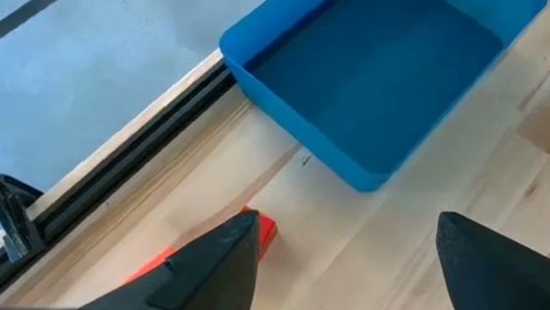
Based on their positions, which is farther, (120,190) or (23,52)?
(23,52)

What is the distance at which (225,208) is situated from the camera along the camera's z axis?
1.183 ft

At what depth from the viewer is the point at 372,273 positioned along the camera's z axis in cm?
32.7

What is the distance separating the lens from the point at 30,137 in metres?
1.386

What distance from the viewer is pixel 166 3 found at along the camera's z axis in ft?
5.125

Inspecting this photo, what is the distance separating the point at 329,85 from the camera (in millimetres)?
401

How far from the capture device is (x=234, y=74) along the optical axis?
0.371 metres

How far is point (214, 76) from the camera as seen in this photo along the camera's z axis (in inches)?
15.62

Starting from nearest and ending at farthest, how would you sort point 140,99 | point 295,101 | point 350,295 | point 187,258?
point 187,258, point 350,295, point 295,101, point 140,99

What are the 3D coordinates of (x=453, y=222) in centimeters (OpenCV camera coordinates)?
(4.3, 1.6, 9.4)

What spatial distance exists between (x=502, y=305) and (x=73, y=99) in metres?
1.542

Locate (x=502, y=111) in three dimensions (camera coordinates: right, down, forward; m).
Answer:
(0.221, -0.042, 0.376)

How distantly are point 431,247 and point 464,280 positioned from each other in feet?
0.868

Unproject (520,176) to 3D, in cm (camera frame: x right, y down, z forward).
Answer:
(22.2, 1.9, 34.8)

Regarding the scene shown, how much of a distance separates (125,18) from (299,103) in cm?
135.6

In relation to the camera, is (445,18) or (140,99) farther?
(140,99)

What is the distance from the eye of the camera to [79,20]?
155.9 cm

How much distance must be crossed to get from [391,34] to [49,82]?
136.7 centimetres

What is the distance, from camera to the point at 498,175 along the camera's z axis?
35.0 cm

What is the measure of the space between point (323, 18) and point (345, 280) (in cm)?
26.9

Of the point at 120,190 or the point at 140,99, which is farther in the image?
the point at 140,99

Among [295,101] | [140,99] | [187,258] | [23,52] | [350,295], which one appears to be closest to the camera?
[187,258]

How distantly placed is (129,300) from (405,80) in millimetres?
379
